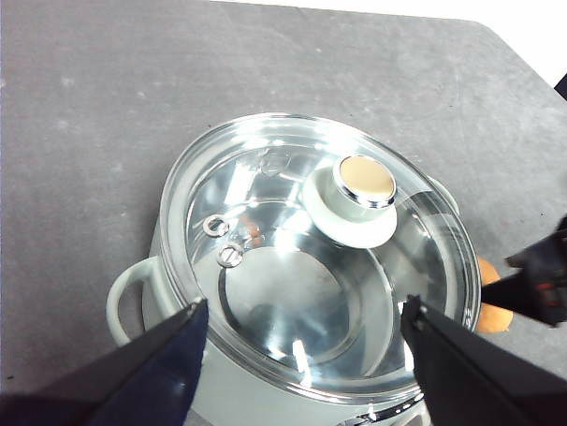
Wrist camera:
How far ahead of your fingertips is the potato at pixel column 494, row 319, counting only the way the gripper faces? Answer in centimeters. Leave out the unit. 27.5
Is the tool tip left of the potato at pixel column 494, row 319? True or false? True.
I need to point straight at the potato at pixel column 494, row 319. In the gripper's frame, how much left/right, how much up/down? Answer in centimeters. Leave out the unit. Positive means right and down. 20.0, 18.1
